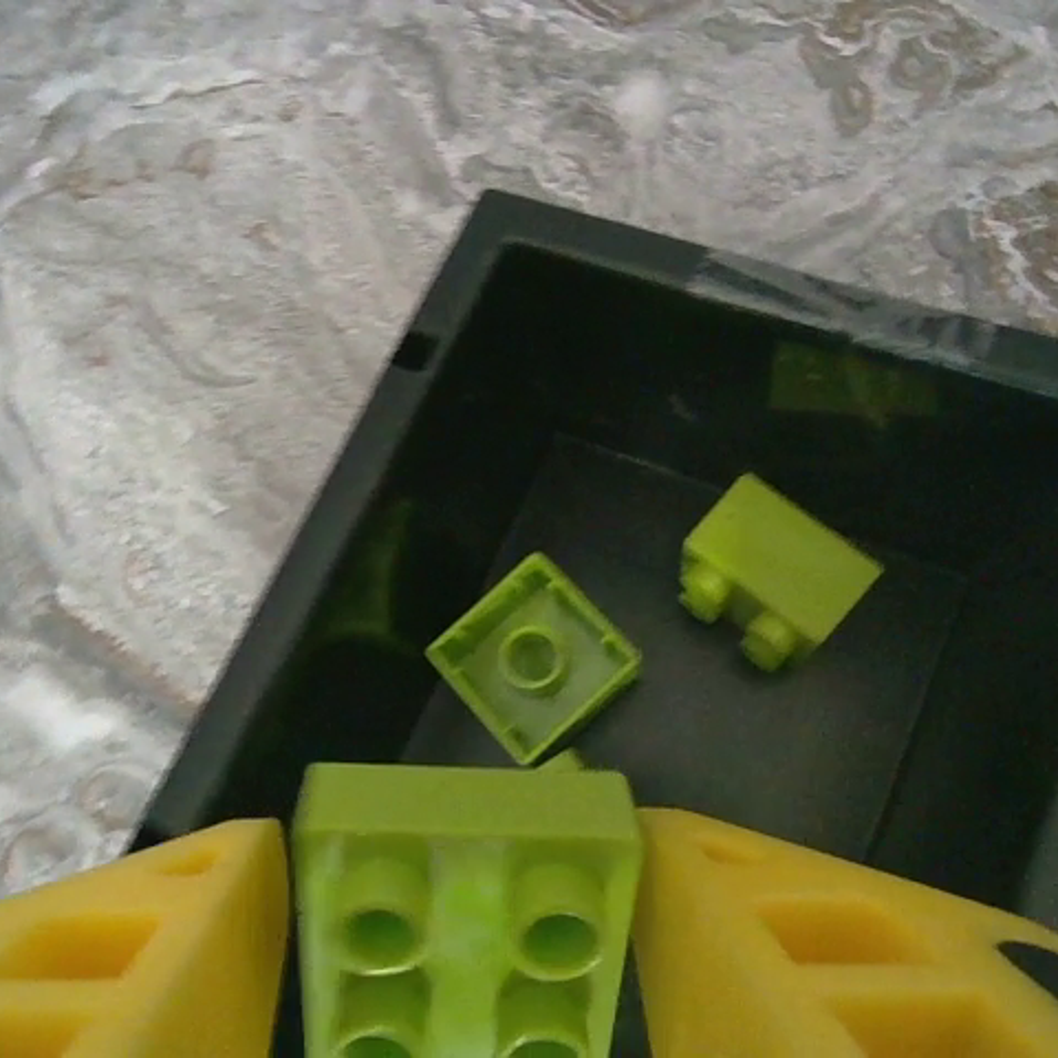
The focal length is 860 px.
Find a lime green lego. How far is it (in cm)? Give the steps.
Location: (468, 884)
Edges: (296, 910), (633, 910)
Size in pixels = 633 − 296 = 337 px
Actual size ≈ 3.2 cm
Depth = focal length × actual size ÷ size in pixels = 860 × 3.2 ÷ 337 = 8.2 cm
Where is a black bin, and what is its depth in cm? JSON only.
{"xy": [340, 527], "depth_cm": 13.9}
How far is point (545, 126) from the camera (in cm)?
25.2
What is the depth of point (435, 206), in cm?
25.2
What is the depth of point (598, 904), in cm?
8.1
